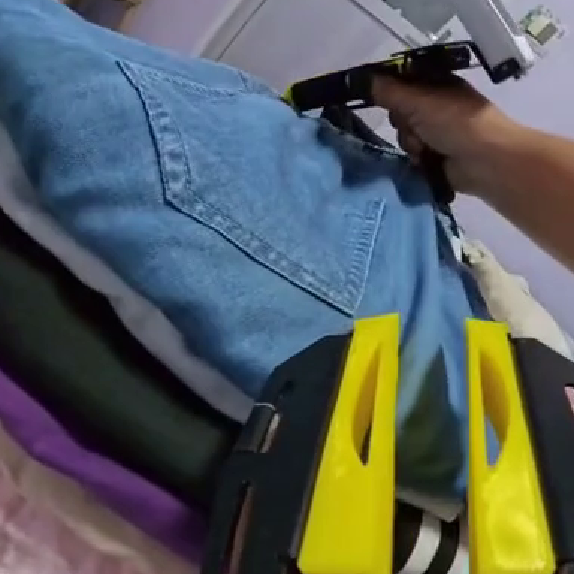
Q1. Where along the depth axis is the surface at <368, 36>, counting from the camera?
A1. 75.3 in

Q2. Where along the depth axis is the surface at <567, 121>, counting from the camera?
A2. 66.7 in

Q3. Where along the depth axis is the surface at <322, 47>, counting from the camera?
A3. 78.7 in

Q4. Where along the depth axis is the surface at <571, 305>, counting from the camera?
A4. 76.4 in

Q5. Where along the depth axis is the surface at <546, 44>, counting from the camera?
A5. 64.1 in

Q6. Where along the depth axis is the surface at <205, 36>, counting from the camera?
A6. 84.3 in

